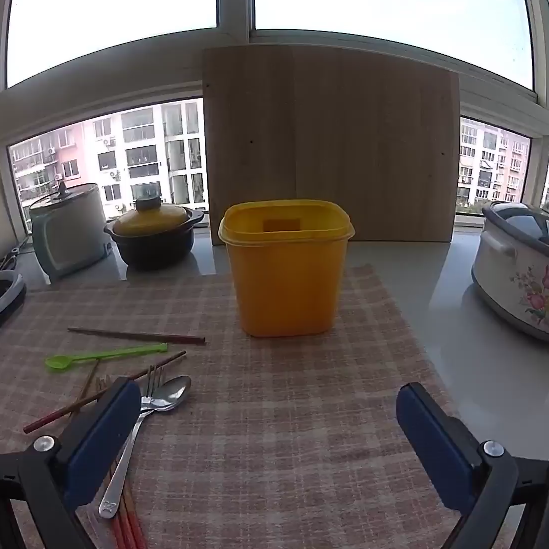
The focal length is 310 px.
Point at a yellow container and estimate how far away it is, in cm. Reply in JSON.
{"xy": [287, 248], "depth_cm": 30.4}
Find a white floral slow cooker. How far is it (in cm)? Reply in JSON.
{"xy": [529, 270], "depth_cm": 30.6}
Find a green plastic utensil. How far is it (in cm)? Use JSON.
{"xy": [58, 363], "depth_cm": 32.9}
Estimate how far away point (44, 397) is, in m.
0.288
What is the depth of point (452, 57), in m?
0.501
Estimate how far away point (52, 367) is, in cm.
32.5
